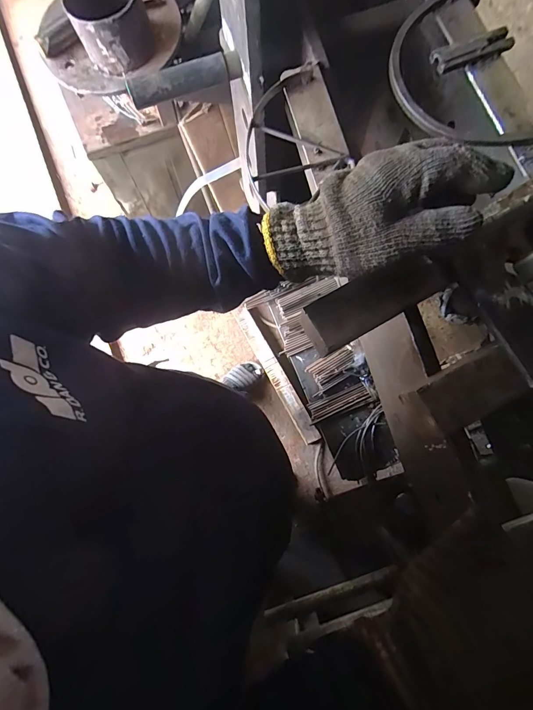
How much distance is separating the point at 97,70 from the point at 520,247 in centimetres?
68.9

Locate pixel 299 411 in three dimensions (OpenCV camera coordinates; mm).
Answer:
(118, 207, 1272)

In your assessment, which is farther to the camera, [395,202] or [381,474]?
[381,474]

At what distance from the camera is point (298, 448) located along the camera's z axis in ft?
4.255

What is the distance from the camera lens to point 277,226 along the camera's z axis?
28.2cm

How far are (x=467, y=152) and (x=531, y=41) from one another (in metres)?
2.136

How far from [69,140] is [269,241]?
1822mm

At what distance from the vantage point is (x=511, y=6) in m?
1.565

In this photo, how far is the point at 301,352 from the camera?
3.131 ft

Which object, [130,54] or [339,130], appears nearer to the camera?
[339,130]

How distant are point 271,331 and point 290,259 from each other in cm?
108.9

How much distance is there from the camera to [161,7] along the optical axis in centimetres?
60.7

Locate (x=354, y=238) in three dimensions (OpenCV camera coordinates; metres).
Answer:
(0.066, -0.086, 0.261)

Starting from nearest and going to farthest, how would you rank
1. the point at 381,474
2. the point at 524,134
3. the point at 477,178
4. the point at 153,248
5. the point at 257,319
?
the point at 477,178
the point at 153,248
the point at 524,134
the point at 381,474
the point at 257,319

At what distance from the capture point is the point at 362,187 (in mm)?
255

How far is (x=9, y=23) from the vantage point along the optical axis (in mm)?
1661

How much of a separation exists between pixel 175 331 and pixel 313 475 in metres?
0.757

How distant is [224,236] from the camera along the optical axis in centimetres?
28.7

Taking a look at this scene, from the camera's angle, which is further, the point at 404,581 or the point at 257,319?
the point at 257,319

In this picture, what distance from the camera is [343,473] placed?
90.0 centimetres

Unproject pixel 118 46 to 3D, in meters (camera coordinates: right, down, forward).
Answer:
(-0.227, -0.475, 0.540)

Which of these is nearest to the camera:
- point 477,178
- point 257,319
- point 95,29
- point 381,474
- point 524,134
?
point 477,178

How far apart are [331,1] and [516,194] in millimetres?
350
